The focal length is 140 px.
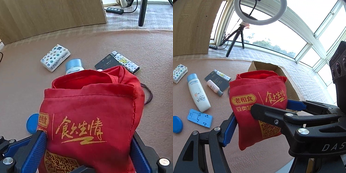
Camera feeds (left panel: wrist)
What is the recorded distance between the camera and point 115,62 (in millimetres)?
323

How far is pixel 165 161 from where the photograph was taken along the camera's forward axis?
6.6cm

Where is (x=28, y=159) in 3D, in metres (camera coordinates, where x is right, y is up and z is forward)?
(-0.034, -0.042, 0.071)

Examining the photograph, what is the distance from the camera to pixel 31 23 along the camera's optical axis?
51.2 centimetres

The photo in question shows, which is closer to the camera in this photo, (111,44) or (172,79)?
(172,79)

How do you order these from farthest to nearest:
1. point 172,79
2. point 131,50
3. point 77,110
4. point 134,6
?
1. point 134,6
2. point 131,50
3. point 172,79
4. point 77,110

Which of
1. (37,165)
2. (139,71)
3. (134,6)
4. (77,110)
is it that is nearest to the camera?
(37,165)

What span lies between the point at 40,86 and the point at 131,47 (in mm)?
262

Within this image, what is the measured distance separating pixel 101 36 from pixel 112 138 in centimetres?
36.8

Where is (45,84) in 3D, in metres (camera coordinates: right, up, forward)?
(-0.110, 0.007, 0.374)

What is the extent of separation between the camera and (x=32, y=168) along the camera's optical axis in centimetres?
7.2

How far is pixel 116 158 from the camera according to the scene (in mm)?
85

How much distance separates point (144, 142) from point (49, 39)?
1.501ft

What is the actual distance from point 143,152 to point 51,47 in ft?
1.480

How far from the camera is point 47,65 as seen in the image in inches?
14.70

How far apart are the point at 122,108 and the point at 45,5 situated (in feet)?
1.608

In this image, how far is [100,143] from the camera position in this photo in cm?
8.6

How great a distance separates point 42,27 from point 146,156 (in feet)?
1.856

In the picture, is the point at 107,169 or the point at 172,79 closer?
the point at 107,169

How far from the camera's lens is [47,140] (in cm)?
10.3

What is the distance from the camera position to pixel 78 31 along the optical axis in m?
0.464

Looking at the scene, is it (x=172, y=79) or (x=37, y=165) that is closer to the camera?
(x=37, y=165)

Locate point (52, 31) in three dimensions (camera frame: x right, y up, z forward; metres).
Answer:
(-0.134, 0.217, 0.522)
